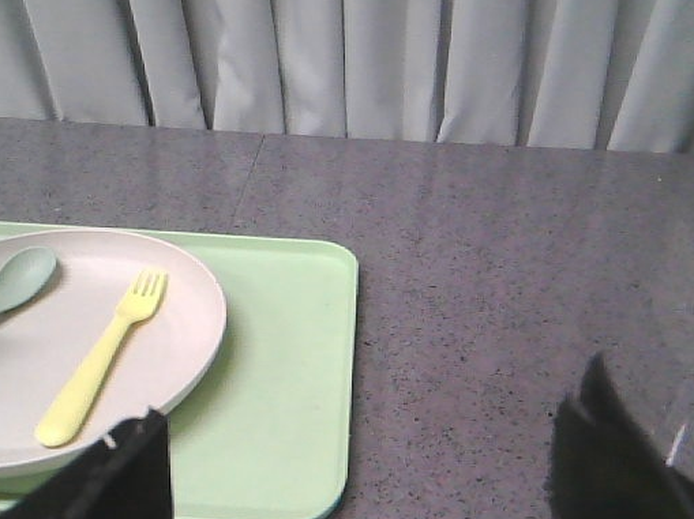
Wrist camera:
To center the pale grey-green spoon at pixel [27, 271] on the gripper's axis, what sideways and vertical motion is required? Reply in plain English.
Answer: It's 229 millimeters left and 95 millimeters down in the gripper's frame.
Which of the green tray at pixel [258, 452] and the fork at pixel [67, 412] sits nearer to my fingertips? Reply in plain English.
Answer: The nearer one: the green tray.
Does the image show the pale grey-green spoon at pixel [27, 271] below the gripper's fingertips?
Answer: No.
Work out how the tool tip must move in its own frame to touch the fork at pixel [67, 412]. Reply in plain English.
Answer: In the gripper frame, the offset from the fingertips to the fork at pixel [67, 412] is 161 millimeters left, 138 millimeters down and 237 millimeters forward.
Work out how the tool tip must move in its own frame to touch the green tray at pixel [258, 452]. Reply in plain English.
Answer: The fingertips will meet the green tray at pixel [258, 452] after a gripper-frame move of 50 millimeters left, 152 millimeters down and 218 millimeters forward.
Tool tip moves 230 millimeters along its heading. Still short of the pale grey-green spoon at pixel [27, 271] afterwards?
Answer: Yes.
